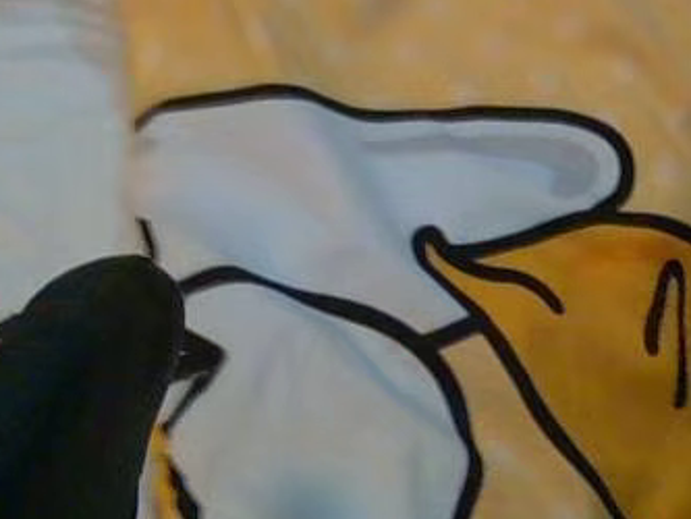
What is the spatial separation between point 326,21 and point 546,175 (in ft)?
0.31

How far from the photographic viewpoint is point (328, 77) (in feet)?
0.95

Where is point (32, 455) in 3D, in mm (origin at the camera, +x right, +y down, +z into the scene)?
(-24, 15, 67)

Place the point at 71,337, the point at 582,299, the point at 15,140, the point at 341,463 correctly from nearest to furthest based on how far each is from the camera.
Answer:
the point at 71,337
the point at 341,463
the point at 582,299
the point at 15,140

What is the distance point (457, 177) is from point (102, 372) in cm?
21.0

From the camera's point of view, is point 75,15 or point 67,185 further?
point 75,15

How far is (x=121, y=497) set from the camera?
0.09 metres

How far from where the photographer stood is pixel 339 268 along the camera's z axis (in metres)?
0.25

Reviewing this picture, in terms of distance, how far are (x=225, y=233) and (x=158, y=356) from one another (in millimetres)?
159

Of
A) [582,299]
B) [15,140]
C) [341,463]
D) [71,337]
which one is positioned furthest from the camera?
[15,140]

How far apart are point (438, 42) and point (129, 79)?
111 millimetres

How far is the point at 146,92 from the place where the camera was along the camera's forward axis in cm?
28.9

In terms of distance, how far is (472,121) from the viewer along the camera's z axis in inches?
11.41

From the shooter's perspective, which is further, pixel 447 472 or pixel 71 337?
pixel 447 472

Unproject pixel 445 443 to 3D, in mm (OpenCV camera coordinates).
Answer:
(28, 51, 236)

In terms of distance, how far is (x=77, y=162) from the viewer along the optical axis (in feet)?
1.00

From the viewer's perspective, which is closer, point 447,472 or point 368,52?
point 447,472

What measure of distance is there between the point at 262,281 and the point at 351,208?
0.04 m

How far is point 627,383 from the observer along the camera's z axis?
0.27 metres

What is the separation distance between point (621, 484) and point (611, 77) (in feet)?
0.47

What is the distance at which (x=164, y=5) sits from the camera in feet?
1.01

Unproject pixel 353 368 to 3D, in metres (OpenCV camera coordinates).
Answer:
(0.002, 0.031, 0.240)

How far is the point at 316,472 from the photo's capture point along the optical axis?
0.734 ft
